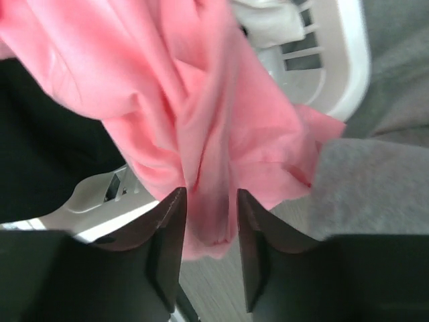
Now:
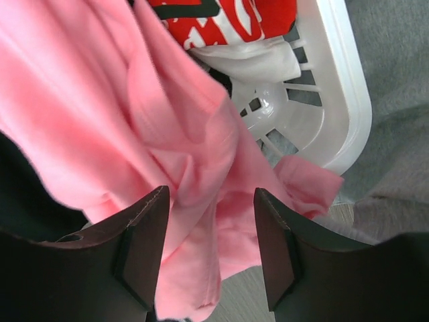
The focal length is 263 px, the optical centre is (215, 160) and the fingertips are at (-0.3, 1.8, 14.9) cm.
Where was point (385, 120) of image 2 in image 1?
[378, 80]
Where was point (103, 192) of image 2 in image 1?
[131, 92]
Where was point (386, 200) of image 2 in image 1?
[385, 134]
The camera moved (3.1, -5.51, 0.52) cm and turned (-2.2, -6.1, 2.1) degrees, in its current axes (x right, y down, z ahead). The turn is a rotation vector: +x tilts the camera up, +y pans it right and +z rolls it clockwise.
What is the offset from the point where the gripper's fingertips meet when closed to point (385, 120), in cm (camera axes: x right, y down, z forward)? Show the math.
Same point in image 1: (378, 80)
Lens distortion: small
With the camera's turn undone = (378, 80) rotated by (2.2, 6.1, -2.1) degrees = (419, 55)
Disparity in y = 55 - 120 = -65 px
Pixels from centre = 55 - 160 = -105 px
Depth = (focal length * move down - pixels from centre * move ahead) / disparity = (263 * (-5.51) - (-105) * 0.52) / (-65) = (-1449.13 - (-54.6)) / (-65) = -1394.53 / (-65) = 21.5 cm
Right of the camera: about 14.1 cm
Down from the camera: about -3.3 cm
Offset = (right, down, depth) - fingertips = (14.1, -3.3, 21.5) - (-0.3, 1.8, 14.9) = (14.4, -5.1, 6.6) cm
Would the fingertips close on that exact spot? no
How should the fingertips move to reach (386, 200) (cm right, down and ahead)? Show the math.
Same point in image 1: (385, 134)
Lens distortion: small
With the camera's turn undone = (385, 134) rotated by (2.2, 6.1, -2.1) degrees = (427, 114)
Disparity in y = 114 - 200 = -86 px
Pixels from centre = 114 - 160 = -46 px
Depth = (focal length * move down - pixels from centre * move ahead) / disparity = (263 * (-5.51) - (-46) * 0.52) / (-86) = (-1449.13 - (-23.92)) / (-86) = -1425.21 / (-86) = 16.6 cm
Right of the camera = (x - centre x) * depth / focal length = (386 - 215) * 16.6 / 263 = 10.8 cm
Down from the camera = (y - centre y) * depth / focal length = (200 - 160) * 16.6 / 263 = 2.5 cm
Offset = (right, down, depth) - fingertips = (10.8, 2.5, 16.6) - (-0.3, 1.8, 14.9) = (11.1, 0.7, 1.7) cm
Would the fingertips close on that exact spot? no
